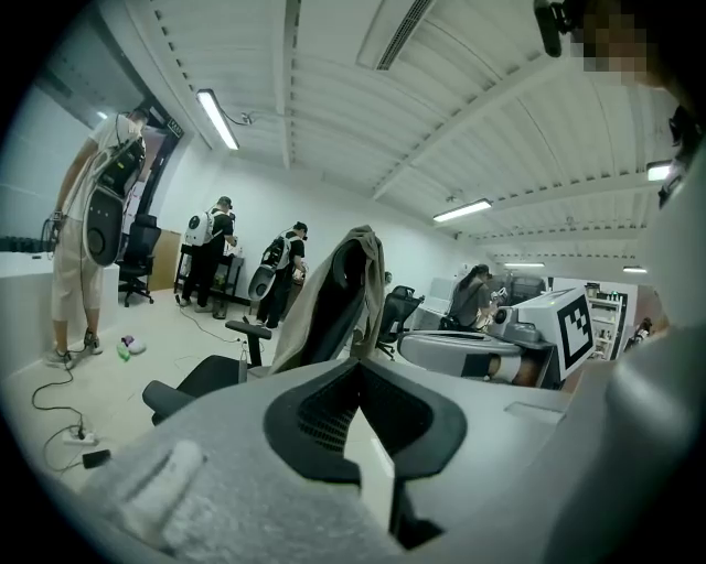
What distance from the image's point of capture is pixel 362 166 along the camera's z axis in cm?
253.5

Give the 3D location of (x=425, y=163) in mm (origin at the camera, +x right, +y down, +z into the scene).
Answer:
(1036, -1672, 2031)

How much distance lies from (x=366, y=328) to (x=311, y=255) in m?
2.634

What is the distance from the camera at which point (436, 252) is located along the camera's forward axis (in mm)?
3847

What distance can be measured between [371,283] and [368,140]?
236.7 centimetres

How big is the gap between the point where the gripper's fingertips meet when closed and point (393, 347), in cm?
264.5

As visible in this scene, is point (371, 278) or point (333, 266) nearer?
point (333, 266)

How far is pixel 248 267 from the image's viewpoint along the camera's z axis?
2655 mm

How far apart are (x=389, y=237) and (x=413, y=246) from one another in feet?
2.066

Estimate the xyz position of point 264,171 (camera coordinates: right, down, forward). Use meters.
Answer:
(-1.651, -1.979, 2.545)

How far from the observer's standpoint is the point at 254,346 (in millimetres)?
741

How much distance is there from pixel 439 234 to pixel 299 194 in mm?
3358

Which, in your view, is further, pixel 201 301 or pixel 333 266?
pixel 201 301

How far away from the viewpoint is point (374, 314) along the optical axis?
511 mm

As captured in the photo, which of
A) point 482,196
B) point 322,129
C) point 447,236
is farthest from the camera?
point 447,236

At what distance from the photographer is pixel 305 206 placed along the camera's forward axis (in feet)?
9.337

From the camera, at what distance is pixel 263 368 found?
70.1 centimetres

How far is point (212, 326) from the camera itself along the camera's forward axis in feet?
5.275

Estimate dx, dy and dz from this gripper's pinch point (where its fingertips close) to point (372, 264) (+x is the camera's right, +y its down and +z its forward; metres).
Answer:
(0.044, -0.091, 0.355)

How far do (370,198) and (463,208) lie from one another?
5.917 ft

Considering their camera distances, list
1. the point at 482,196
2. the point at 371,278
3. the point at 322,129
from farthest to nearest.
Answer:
the point at 482,196 → the point at 322,129 → the point at 371,278

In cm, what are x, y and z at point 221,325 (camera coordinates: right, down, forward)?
(-166.2, 59.5, 172.6)

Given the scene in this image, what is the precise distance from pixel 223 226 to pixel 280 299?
47.90 inches

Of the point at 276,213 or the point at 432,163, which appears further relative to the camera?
the point at 276,213

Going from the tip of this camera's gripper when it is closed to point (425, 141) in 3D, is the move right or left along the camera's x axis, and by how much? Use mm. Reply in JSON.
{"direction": "right", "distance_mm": 867}

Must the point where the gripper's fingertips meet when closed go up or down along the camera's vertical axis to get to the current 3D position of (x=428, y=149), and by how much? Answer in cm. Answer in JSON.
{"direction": "up", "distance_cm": 158.1}

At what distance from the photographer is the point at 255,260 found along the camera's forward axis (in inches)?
105.48
